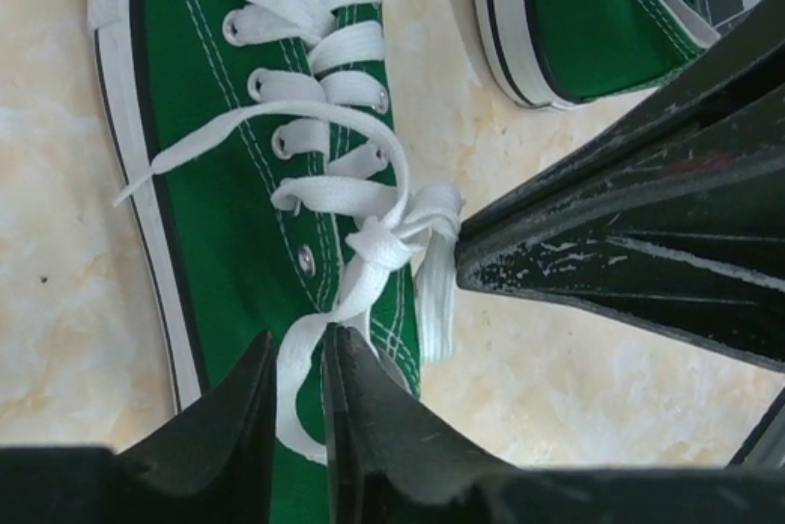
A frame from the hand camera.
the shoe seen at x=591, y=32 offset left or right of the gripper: 108 mm right
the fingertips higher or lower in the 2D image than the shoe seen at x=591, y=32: lower
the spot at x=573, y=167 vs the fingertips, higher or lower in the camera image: higher
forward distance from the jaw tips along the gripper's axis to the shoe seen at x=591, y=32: 144 mm
